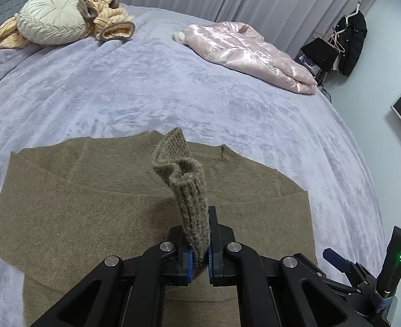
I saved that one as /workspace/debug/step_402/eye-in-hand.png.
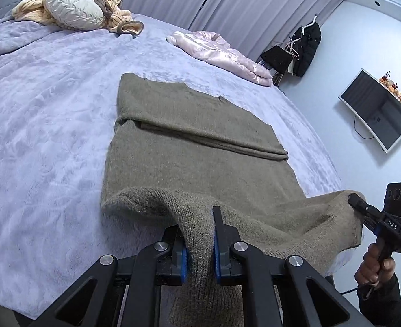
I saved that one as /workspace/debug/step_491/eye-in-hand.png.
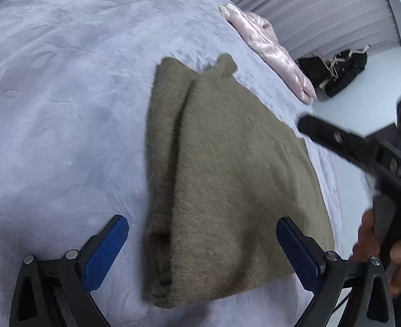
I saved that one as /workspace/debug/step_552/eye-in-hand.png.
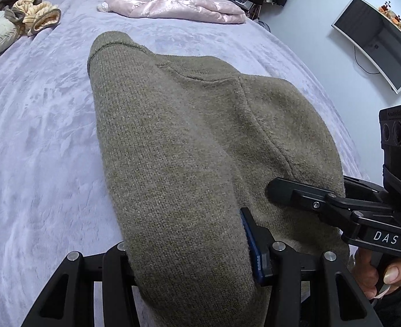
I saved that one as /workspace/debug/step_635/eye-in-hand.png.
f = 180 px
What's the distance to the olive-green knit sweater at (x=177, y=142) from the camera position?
around 9.2 cm
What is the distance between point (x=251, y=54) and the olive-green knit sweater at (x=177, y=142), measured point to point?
around 54.3 cm
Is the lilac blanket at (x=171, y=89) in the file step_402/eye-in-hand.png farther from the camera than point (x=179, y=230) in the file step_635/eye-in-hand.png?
yes
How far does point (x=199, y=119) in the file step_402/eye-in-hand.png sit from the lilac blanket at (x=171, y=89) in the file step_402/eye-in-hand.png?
around 10.3 cm
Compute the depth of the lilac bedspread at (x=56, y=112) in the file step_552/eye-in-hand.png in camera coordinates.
around 8.6 cm
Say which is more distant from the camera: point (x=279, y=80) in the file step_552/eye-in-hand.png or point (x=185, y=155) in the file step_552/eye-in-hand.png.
point (x=279, y=80) in the file step_552/eye-in-hand.png
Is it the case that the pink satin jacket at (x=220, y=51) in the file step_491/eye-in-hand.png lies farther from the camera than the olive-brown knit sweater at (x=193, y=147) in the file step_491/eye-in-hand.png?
yes
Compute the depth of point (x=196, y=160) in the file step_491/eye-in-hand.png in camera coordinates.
around 28.7 cm
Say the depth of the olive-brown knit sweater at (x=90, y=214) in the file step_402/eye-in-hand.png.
around 18.2 cm
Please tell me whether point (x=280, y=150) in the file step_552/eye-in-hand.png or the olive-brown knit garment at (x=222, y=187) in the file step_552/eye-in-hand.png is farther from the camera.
point (x=280, y=150) in the file step_552/eye-in-hand.png
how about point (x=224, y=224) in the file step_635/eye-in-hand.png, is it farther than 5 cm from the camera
yes
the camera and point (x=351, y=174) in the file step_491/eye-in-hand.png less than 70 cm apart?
no
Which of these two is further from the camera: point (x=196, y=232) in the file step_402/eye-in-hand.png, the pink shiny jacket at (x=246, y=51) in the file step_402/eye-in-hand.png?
the pink shiny jacket at (x=246, y=51) in the file step_402/eye-in-hand.png
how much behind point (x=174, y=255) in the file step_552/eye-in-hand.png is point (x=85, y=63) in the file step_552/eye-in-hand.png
around 2.0 cm
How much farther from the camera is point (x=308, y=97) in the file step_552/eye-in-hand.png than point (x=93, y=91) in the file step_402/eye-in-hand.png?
47.6 cm
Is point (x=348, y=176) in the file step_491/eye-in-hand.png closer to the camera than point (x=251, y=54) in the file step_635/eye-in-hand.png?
no
